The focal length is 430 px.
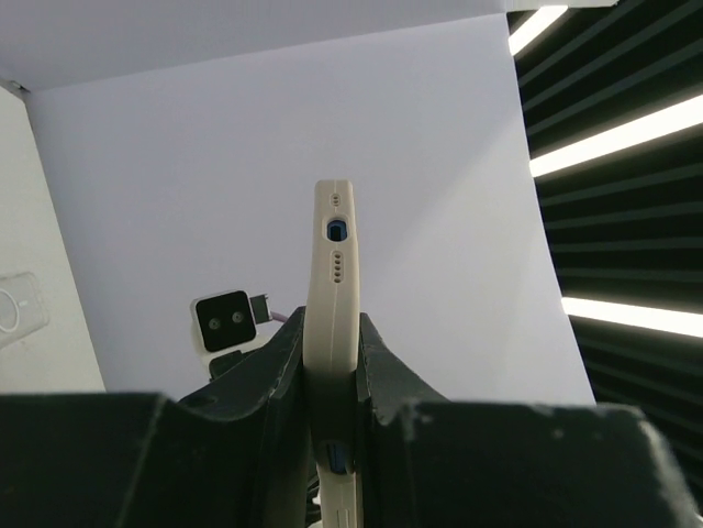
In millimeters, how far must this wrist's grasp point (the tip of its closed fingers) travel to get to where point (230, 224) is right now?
698

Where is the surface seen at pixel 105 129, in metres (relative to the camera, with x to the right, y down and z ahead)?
(-0.437, -0.251, 0.768)

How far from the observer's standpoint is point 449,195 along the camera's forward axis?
90.0 centimetres

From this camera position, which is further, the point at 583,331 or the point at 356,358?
the point at 583,331

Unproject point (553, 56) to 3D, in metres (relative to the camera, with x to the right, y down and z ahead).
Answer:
(1.149, -1.195, 2.408)

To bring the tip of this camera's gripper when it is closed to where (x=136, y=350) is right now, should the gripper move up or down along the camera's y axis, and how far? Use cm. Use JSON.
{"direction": "down", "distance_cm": 12.9}

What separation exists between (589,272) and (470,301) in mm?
2028

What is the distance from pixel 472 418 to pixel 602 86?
2631mm

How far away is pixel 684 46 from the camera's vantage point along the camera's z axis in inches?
68.07

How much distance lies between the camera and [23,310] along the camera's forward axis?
0.544 metres

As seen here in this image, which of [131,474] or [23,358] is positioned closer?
[131,474]

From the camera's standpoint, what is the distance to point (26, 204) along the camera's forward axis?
62.7 cm

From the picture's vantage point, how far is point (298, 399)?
0.307ft

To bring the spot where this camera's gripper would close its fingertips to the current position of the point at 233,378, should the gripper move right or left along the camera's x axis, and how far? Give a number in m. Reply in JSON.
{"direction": "left", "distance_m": 0.018}

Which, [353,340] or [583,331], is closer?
[353,340]

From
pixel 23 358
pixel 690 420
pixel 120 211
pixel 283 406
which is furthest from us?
pixel 690 420

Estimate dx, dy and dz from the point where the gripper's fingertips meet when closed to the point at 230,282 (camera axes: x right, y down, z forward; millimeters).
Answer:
(-216, 7, 654)

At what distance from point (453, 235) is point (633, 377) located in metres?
2.232

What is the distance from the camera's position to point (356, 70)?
33.68 inches

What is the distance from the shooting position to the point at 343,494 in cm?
11.8

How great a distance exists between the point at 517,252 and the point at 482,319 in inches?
6.58

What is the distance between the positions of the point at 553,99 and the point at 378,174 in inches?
83.73

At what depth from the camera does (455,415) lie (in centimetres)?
3.3

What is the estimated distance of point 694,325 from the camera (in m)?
1.934

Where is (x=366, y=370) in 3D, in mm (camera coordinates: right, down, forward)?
(4, 22, 93)

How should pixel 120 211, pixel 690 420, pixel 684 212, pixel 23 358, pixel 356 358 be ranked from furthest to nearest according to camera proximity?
pixel 690 420, pixel 684 212, pixel 120 211, pixel 23 358, pixel 356 358

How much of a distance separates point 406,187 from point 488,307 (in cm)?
30.6
